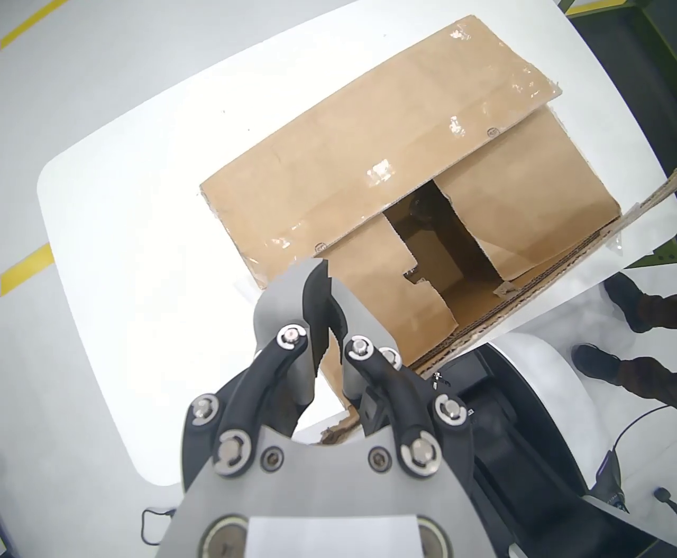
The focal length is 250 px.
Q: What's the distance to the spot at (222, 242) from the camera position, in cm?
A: 38.6
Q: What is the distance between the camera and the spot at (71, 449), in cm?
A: 96.4
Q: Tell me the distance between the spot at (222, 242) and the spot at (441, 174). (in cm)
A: 31.2
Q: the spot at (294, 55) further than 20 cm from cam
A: yes
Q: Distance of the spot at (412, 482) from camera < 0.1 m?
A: yes
